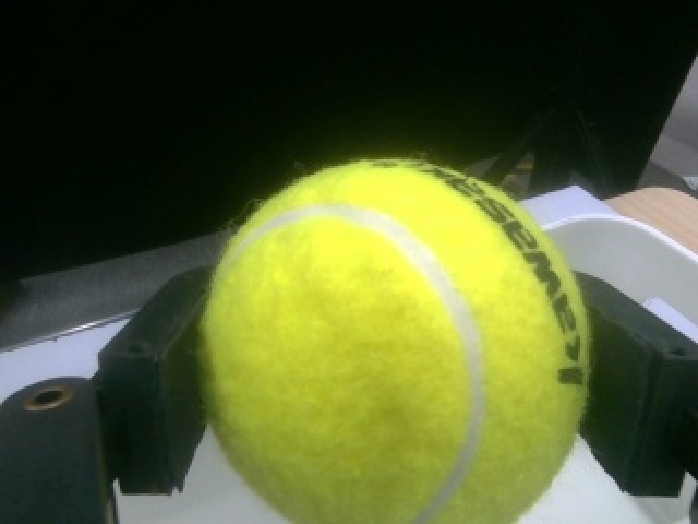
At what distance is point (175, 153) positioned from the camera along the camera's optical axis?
2.896 ft

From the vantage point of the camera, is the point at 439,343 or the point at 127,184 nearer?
the point at 439,343

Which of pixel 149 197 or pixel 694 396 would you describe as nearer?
pixel 694 396

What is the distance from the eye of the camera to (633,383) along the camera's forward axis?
0.233 ft

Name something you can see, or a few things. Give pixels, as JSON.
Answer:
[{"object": "ball", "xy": [391, 352]}]

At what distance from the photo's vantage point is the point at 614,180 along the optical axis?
4.223ft

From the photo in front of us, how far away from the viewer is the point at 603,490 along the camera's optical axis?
7.81 inches

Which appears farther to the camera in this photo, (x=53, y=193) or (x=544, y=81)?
(x=544, y=81)

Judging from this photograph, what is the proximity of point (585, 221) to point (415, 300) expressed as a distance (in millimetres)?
146

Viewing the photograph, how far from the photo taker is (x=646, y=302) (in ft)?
0.593

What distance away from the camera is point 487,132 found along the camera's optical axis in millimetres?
1150

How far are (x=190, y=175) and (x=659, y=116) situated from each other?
1079mm

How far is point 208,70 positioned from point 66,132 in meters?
0.260

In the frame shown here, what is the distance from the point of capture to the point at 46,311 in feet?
3.620

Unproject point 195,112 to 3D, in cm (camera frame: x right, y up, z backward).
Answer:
(-27.8, 27.0, -84.8)

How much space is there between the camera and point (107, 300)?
3.777 ft

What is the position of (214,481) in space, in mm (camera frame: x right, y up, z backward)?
(-52, -86, -183)

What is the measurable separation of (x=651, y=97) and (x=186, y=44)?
3.375 feet
